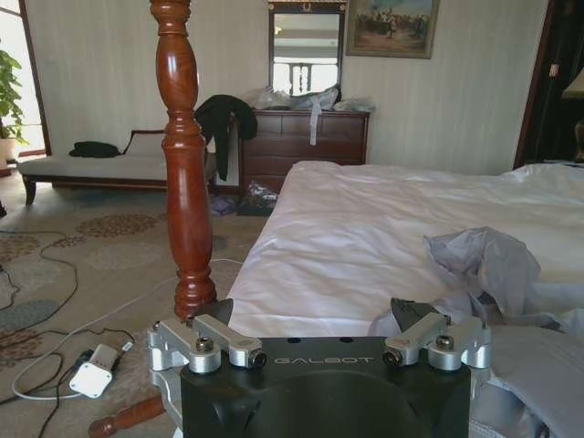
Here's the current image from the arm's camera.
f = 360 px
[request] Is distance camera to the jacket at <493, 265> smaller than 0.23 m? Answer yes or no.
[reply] No
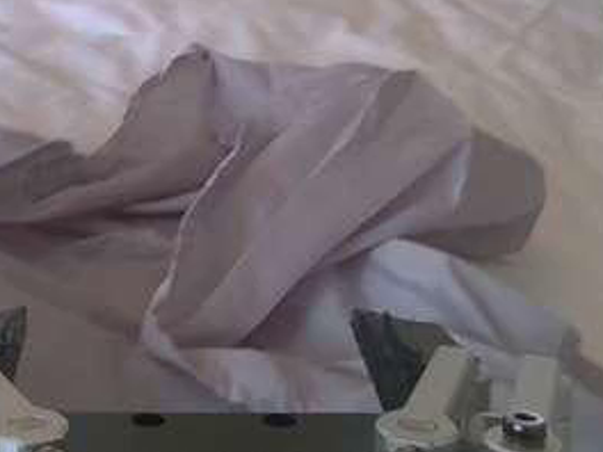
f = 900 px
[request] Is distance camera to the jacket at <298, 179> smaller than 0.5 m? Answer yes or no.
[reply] Yes
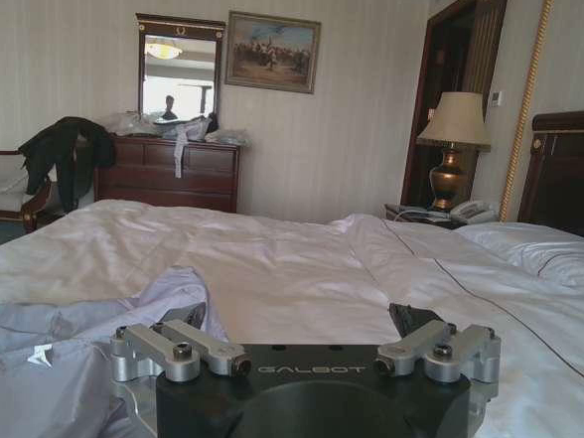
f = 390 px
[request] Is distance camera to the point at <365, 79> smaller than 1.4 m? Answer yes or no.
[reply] No
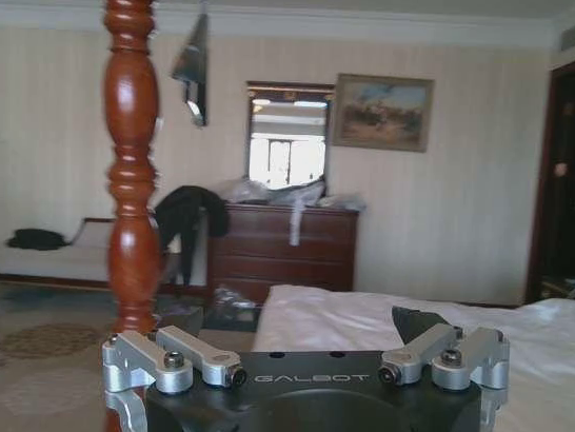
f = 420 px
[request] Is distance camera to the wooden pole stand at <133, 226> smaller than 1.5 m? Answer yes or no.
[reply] Yes
